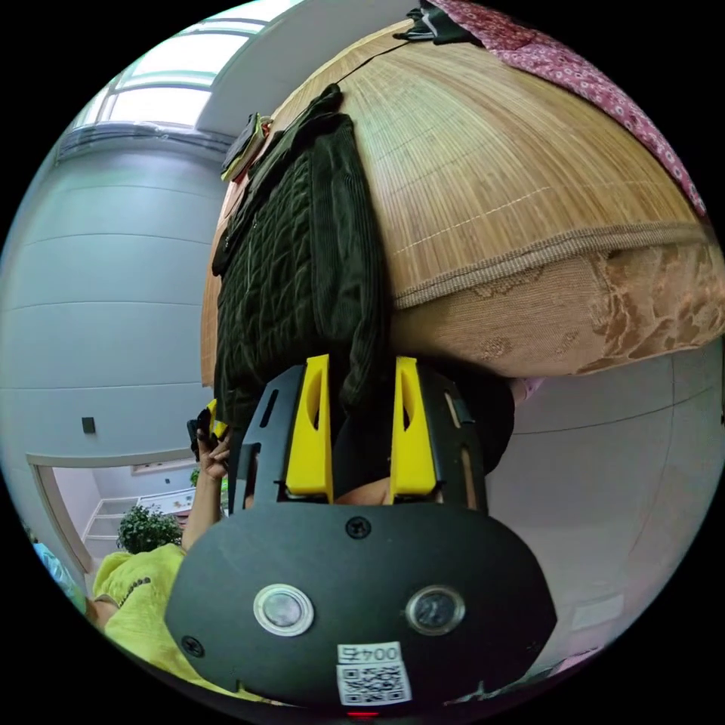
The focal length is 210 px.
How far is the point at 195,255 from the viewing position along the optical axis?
3.412ft

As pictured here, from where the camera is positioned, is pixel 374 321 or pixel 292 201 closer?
pixel 374 321

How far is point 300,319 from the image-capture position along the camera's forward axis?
0.192m

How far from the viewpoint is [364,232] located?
0.457ft

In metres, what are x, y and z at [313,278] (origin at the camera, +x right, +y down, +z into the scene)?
(-0.048, -0.084, 0.179)

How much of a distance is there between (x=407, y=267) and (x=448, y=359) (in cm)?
7.4

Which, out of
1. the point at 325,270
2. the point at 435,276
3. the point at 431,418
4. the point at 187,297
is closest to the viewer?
the point at 431,418

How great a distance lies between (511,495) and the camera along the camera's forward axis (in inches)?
18.56

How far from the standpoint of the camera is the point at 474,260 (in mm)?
100

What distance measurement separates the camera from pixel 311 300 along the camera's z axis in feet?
0.599

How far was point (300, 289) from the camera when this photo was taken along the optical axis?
0.193 metres

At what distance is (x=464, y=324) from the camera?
0.408ft

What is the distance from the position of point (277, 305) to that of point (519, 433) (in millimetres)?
630

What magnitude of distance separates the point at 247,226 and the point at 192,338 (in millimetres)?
1062

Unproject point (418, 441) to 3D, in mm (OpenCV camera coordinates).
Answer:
(19, 26, 73)

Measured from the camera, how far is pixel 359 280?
0.139m

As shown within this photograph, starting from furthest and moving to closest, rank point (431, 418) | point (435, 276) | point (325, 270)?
1. point (325, 270)
2. point (435, 276)
3. point (431, 418)

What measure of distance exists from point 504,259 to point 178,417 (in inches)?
59.26

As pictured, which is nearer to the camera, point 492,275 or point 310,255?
point 492,275

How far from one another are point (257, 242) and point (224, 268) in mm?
243

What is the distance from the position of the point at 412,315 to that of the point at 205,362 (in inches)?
29.76

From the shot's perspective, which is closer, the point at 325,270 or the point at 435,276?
the point at 435,276

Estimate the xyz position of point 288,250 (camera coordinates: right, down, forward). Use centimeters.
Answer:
(-9.0, -13.9, 21.3)
